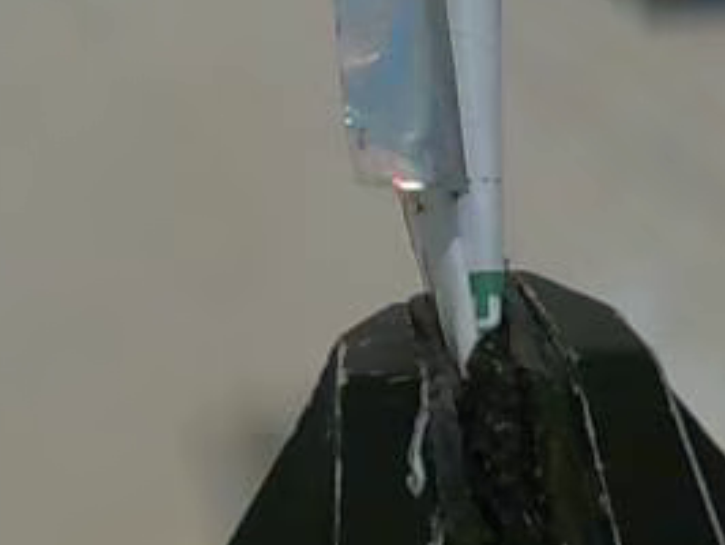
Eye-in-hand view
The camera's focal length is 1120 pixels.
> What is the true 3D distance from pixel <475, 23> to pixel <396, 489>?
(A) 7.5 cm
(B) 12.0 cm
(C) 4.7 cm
(C)
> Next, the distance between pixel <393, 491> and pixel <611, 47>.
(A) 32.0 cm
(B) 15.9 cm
(A)
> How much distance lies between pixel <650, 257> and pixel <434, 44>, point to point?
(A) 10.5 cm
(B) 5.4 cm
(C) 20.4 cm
(C)
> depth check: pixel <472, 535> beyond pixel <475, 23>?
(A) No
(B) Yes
(A)
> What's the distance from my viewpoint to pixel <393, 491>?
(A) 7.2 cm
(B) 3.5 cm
(A)
